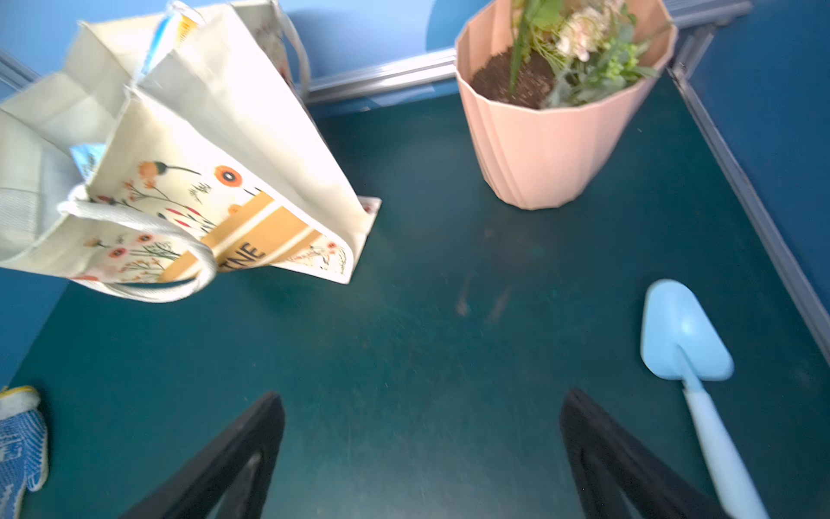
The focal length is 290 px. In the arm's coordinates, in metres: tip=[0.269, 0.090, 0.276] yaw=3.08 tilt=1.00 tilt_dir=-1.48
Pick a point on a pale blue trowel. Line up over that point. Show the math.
Pale blue trowel: pixel (681, 342)
Where the gripper would land: (473, 420)
Offset right in the picture ≈ 0.219 m
Offset up in the picture ≈ 0.066 m
Picture right, in the arm's axes = (cos(yaw), sin(yaw)) = (cos(3.08), sin(3.08)) = (-0.998, 0.062)
Picture up, in the arm's axes = (-sin(yaw), cos(yaw)) = (-0.062, -0.998)
Move = offset right × picture right + offset up × picture up = 0.219 × (-0.998, 0.062) + 0.066 × (-0.062, -0.998) = (-0.223, -0.052) m
Goal = tip + move = (0.269, 0.090) + (-0.223, -0.052) = (0.046, 0.038) m
Length of the move = √((-0.223)² + (-0.052)²) = 0.229 m
Lined up before moving (within 0.02 m)? 0.229 ≥ 0.02, so no
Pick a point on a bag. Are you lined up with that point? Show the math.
Bag: pixel (234, 126)
Where the gripper would land: (473, 420)
Offset right in the picture ≈ -0.203 m
Offset up in the picture ≈ 0.240 m
Picture right, in the arm's axes = (cos(yaw), sin(yaw)) = (cos(3.08), sin(3.08)) = (-0.998, 0.062)
Picture up, in the arm's axes = (-sin(yaw), cos(yaw)) = (-0.062, -0.998)
Move = offset right × picture right + offset up × picture up = -0.203 × (-0.998, 0.062) + 0.240 × (-0.062, -0.998) = (0.188, -0.252) m
Goal = tip + move = (0.269, 0.090) + (0.188, -0.252) = (0.457, -0.162) m
Length of the move = √(0.188² + (-0.252)²) = 0.314 m
Lined up (within 0.02 m)? 0.314 ≥ 0.02, so no
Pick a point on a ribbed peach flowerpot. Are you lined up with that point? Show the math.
Ribbed peach flowerpot: pixel (552, 148)
Where the gripper would land: (473, 420)
Offset right in the picture ≈ 0.107 m
Offset up in the picture ≈ 0.221 m
Picture right, in the arm's axes = (cos(yaw), sin(yaw)) = (cos(3.08), sin(3.08)) = (-0.998, 0.062)
Picture up, in the arm's axes = (-sin(yaw), cos(yaw)) = (-0.062, -0.998)
Move = offset right × picture right + offset up × picture up = 0.107 × (-0.998, 0.062) + 0.221 × (-0.062, -0.998) = (-0.120, -0.214) m
Goal = tip + move = (0.269, 0.090) + (-0.120, -0.214) = (0.149, -0.124) m
Length of the move = √((-0.120)² + (-0.214)²) = 0.245 m
Lined up (within 0.02 m)? 0.245 ≥ 0.02, so no
